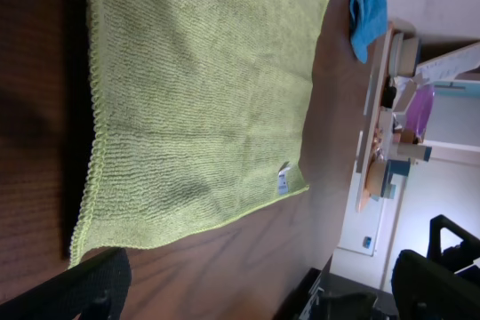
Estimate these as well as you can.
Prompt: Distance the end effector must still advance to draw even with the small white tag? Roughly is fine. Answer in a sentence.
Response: The axial distance from the jaws to the small white tag is 23 cm.

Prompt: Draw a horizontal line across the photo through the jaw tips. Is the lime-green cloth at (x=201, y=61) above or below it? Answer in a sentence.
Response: In the photo, the lime-green cloth at (x=201, y=61) is above the jaw tips.

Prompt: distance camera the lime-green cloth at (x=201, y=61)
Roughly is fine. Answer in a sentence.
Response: The camera sees the lime-green cloth at a depth of 18 cm.

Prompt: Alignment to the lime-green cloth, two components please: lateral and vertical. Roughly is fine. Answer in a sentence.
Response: The alignment correction needed for the lime-green cloth in the gripper's frame is 3 cm to the left and 5 cm up.

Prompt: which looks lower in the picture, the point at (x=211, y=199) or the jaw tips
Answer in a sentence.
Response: In the picture, the jaw tips appear lower than the point at (x=211, y=199).

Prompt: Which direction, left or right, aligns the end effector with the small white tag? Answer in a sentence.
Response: For alignment with the small white tag, the direction of travel is right.

